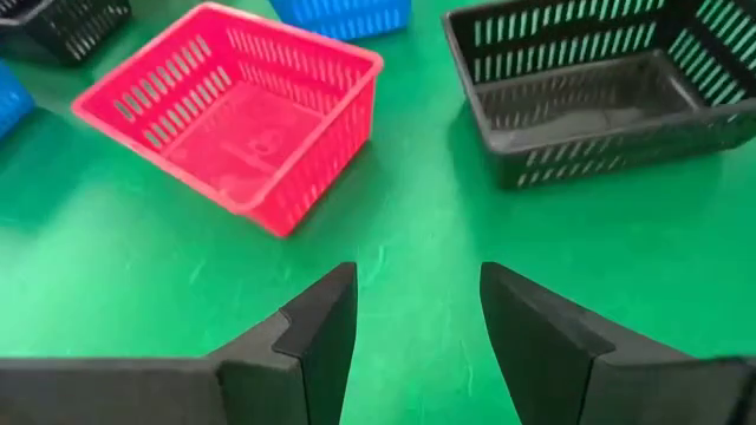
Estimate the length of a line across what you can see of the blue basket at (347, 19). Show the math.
Actual span ≈ 9.6 cm
Opposite edges: (281, 20), (408, 20)
Apparent span = 408 − 281 = 127 px
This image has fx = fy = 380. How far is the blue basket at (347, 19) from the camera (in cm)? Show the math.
Distance from the camera = focal length × actual span / apparent span = 380 × 9.6 / 127 = 28.7 cm
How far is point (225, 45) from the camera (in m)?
0.272
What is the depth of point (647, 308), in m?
0.177
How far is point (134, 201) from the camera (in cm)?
25.3
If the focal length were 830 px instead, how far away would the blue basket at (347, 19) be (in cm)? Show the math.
Distance from the camera = focal length × actual span / apparent span = 830 × 9.6 / 127 = 62.7 cm
